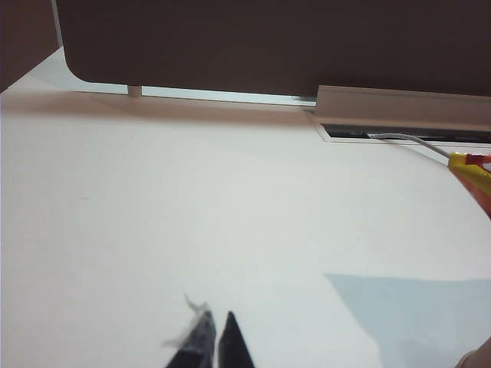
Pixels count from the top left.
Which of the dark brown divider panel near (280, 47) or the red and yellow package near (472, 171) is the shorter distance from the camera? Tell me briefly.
I'd say the red and yellow package.
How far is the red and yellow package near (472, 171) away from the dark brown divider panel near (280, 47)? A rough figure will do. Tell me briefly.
Best guess: 45 centimetres.
